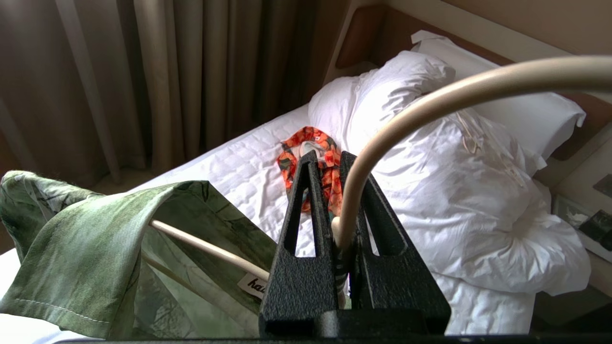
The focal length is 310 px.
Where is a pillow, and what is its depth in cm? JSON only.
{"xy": [413, 74], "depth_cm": 103.8}
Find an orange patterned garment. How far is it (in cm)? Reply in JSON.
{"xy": [309, 134], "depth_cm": 124.7}
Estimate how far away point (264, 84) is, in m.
2.019
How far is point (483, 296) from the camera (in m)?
0.945
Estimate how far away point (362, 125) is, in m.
1.077
